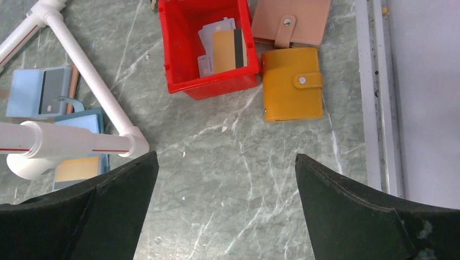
Question: Identify whether the card holder located at [291, 78] is left or right of the gripper in the image. Tell me briefly.
Answer: Pretty sure it's right.

